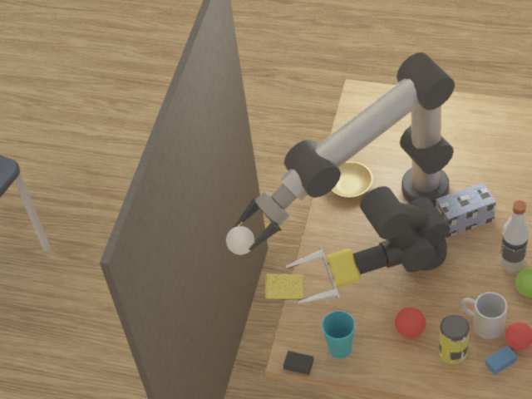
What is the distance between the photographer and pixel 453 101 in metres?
3.217

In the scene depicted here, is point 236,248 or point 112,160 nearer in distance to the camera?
point 236,248

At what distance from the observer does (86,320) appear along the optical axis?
3989mm

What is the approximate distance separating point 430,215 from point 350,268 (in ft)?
0.755

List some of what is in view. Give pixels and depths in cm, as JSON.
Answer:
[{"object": "box", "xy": [467, 209], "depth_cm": 288.9}, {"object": "block", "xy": [298, 362], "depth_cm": 273.2}]

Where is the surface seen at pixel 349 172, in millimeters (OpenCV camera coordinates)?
(222, -72, 3087)

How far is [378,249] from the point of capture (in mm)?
2763

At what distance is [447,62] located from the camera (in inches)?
180.23

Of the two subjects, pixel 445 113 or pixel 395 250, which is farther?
pixel 445 113

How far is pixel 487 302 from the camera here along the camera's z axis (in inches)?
108.35

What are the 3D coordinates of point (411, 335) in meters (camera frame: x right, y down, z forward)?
(0.343, 0.319, 2.733)

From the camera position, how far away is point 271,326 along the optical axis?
3908mm

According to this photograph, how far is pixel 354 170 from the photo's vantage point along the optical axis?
308.5 centimetres

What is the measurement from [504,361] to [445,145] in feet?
1.777

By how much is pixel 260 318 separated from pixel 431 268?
1.164 meters

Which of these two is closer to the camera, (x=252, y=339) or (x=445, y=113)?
(x=445, y=113)

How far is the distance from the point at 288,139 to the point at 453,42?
80.6cm

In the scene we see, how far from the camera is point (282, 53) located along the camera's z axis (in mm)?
4691
